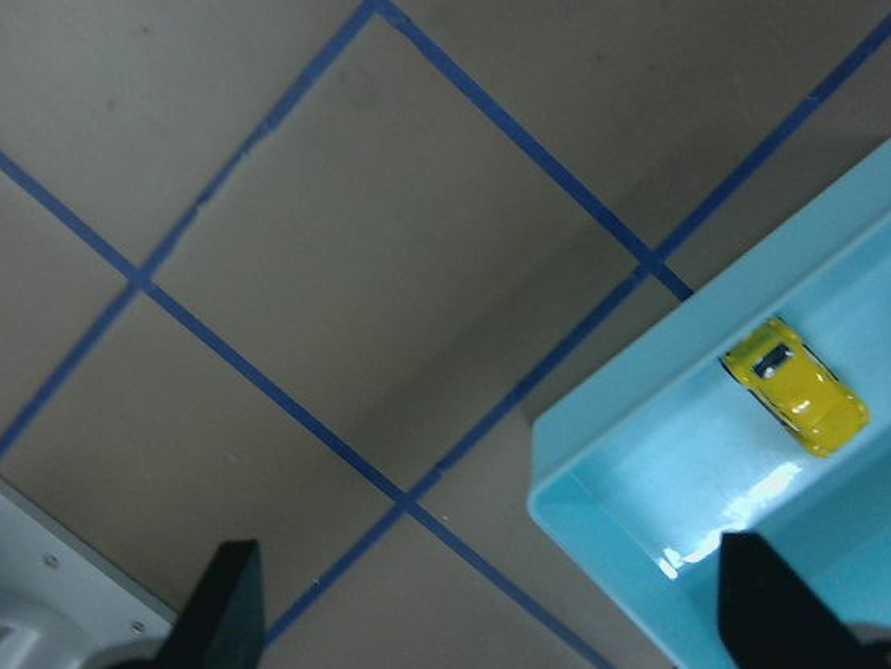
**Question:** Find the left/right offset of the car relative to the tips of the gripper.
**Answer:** 22.9 cm to the right, roughly.

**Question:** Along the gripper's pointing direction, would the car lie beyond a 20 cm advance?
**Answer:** yes

